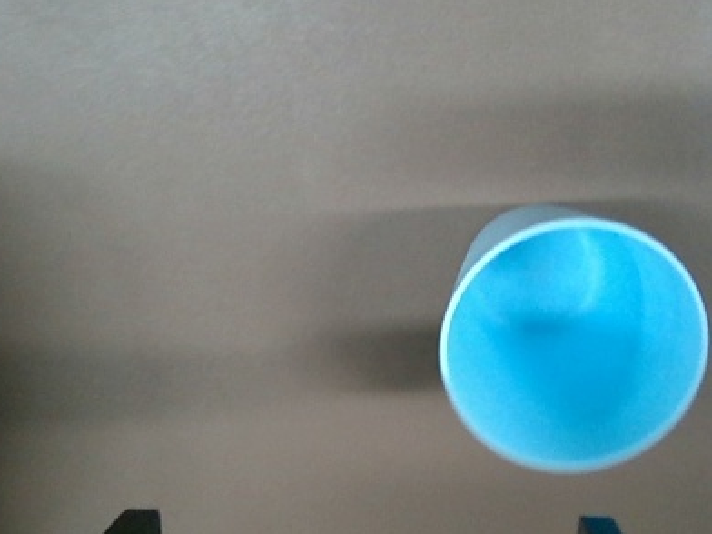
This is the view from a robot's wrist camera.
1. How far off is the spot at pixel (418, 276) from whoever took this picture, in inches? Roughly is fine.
I'd estimate 11 inches.
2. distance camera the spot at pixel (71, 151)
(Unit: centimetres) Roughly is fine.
Looks like 28 centimetres.
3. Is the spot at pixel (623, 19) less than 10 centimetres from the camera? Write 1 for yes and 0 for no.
0
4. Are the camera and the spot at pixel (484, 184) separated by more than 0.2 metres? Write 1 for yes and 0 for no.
1
